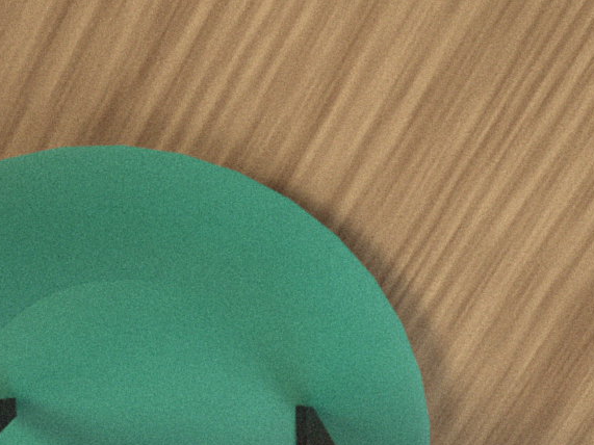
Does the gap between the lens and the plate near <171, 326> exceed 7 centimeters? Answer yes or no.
Yes.

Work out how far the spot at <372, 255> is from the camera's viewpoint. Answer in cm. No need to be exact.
About 16 centimeters.

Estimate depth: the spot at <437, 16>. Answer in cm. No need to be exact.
About 15 centimeters.

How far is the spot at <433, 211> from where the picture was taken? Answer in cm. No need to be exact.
About 16 centimeters.

